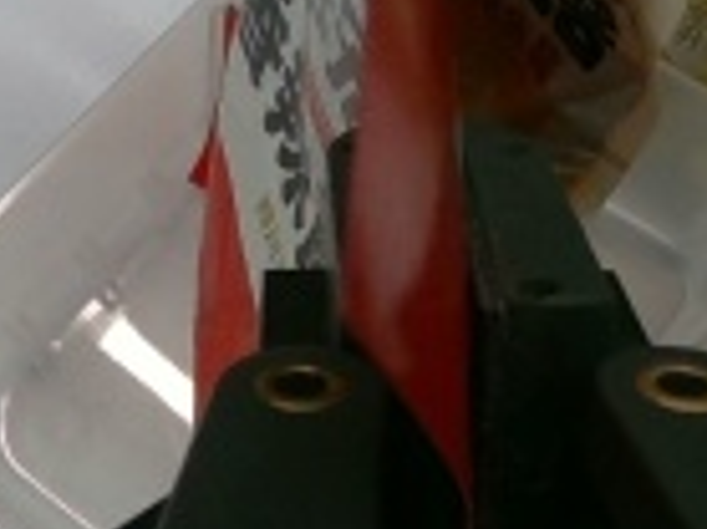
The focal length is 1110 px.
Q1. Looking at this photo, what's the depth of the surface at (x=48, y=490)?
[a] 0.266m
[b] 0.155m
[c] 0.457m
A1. a

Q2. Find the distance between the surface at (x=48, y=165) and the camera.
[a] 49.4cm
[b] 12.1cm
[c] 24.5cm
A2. c

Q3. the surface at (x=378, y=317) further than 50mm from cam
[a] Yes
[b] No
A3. a

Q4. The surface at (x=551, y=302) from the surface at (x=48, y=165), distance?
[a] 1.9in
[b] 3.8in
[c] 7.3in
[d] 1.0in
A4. c

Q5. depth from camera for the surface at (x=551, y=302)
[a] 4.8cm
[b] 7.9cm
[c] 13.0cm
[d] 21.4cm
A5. b

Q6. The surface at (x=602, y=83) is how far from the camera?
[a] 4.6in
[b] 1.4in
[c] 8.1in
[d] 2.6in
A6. c

